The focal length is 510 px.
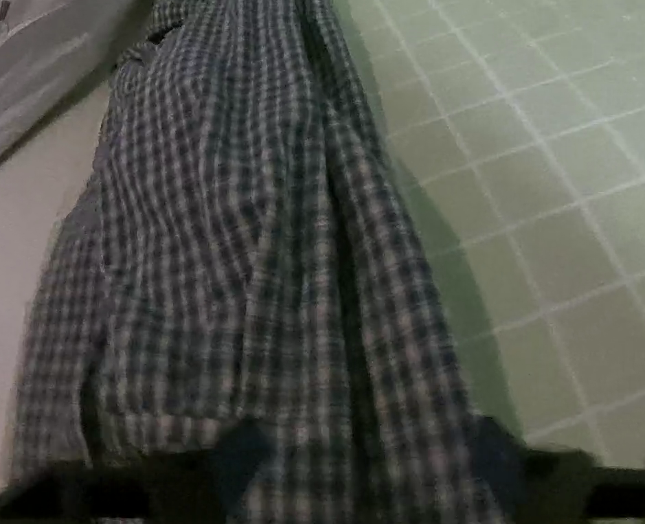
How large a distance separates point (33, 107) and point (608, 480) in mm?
636

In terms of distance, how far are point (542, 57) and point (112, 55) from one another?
45.2cm

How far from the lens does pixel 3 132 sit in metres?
0.531

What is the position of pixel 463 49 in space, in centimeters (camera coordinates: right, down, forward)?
(8.6, -13.6, 29.5)

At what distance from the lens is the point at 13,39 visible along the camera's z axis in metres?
0.456

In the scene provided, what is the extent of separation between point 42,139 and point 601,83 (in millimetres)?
561

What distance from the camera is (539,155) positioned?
22.3 cm

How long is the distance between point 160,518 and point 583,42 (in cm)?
31.5

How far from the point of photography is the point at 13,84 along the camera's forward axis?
494 millimetres

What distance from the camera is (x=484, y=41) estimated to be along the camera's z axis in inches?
11.55

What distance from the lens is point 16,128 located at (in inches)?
20.87

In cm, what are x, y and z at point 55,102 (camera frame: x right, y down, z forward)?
(-31.6, -19.0, 52.2)

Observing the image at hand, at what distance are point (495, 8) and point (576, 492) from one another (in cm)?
33.7

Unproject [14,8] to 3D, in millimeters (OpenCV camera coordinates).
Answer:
(-340, -279, 432)

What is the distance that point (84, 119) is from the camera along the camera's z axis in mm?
490

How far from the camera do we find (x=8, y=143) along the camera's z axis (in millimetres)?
544

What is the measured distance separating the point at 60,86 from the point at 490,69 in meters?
0.472

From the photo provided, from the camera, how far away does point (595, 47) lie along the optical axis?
0.253 m
